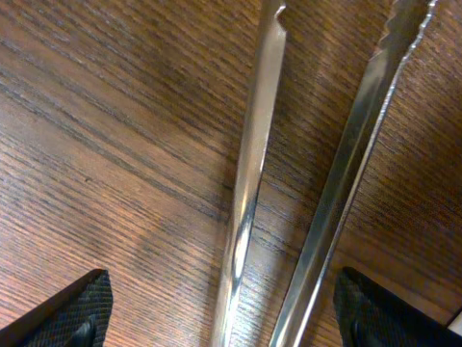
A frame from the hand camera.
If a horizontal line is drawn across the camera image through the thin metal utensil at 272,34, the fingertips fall below it.
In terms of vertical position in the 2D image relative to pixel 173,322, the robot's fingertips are further up.
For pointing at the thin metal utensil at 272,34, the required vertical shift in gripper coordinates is up.
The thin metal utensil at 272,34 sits 8 cm from the gripper's fingertips.
